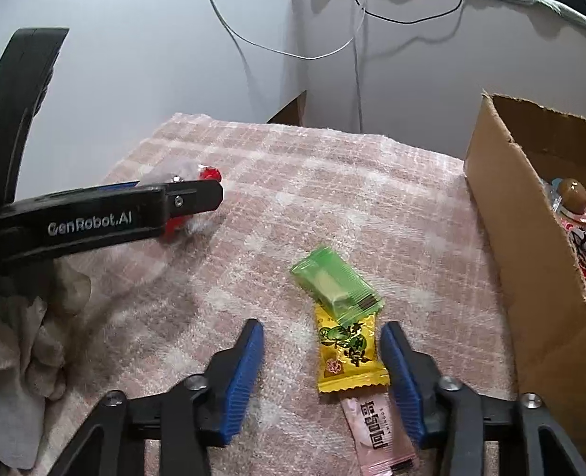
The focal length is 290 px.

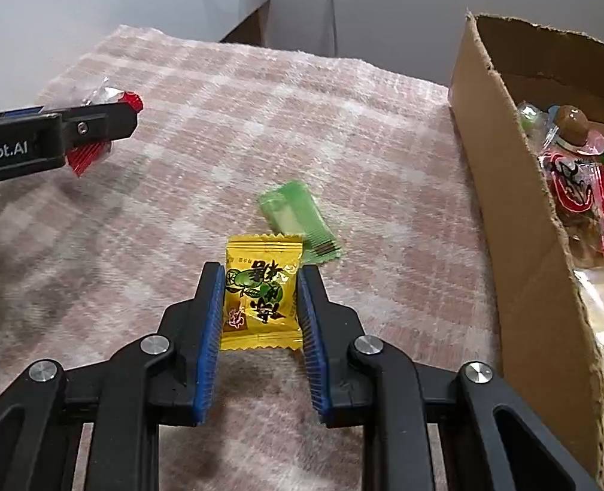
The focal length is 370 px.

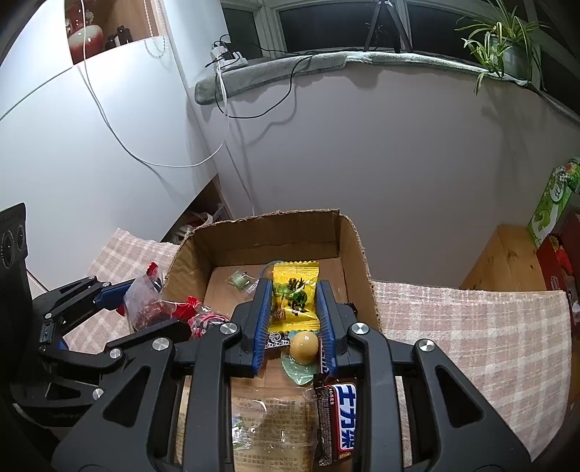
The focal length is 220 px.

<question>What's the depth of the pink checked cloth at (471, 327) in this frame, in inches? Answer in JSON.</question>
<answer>{"value_in": 5.9}</answer>
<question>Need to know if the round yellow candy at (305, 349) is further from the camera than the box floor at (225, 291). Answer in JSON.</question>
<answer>{"value": false}</answer>
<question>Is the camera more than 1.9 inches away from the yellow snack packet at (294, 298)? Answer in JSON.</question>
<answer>{"value": true}</answer>
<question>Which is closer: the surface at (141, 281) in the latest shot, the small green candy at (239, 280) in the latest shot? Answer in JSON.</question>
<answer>{"value": "surface at (141, 281) in the latest shot"}</answer>
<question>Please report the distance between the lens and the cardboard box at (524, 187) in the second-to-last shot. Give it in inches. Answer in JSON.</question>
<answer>{"value_in": 4.7}</answer>
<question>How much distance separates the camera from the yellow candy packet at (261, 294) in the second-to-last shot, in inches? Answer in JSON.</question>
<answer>{"value_in": 4.9}</answer>
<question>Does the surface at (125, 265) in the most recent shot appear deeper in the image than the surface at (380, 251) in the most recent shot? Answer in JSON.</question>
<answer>{"value": false}</answer>
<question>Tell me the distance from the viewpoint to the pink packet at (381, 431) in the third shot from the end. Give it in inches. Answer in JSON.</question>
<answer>{"value_in": 3.6}</answer>
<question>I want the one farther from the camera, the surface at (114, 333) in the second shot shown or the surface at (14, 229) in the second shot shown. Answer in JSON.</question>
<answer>{"value": "surface at (14, 229) in the second shot shown"}</answer>
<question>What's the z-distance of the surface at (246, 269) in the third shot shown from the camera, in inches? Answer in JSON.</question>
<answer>{"value_in": 9.9}</answer>
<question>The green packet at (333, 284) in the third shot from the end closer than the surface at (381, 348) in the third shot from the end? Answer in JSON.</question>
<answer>{"value": false}</answer>
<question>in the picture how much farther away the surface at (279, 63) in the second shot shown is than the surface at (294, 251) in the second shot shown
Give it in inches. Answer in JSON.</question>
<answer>{"value_in": 4.2}</answer>
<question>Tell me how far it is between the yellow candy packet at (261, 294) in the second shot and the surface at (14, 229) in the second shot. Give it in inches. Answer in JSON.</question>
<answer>{"value_in": 6.4}</answer>
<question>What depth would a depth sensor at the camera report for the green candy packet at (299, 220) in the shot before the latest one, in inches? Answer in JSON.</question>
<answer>{"value_in": 6.7}</answer>
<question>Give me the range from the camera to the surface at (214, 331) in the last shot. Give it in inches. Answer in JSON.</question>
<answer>{"value_in": 3.0}</answer>
